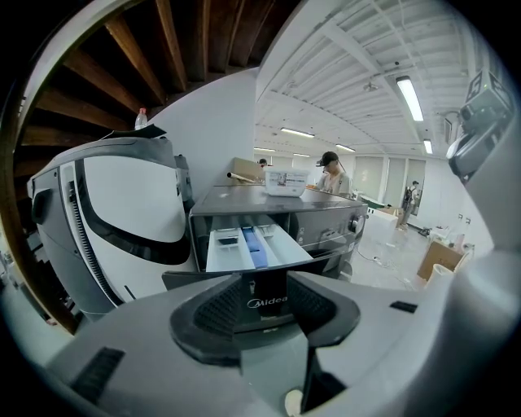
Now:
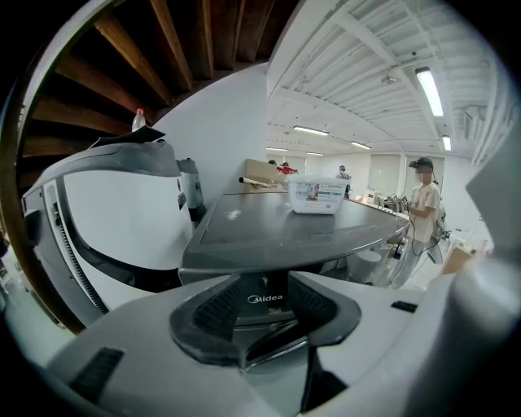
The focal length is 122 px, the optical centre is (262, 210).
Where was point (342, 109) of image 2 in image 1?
[327, 113]
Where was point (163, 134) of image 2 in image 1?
[164, 132]
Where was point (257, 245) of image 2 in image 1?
[238, 207]
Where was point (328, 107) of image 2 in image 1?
[314, 111]
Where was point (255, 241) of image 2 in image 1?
[237, 205]
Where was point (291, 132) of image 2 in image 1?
[278, 133]
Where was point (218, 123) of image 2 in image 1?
[209, 122]
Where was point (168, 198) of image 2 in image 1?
[168, 185]
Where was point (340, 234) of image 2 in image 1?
[297, 204]
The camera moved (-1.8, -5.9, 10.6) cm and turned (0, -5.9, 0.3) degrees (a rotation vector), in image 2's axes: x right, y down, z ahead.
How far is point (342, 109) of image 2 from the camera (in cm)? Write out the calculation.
In image 1: (327, 113)
Lens distortion: too large to triangulate
Estimated depth ≈ 204.0 cm
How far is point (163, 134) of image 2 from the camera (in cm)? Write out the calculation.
In image 1: (164, 132)
Lens distortion: too large to triangulate
Estimated depth ≈ 36.1 cm
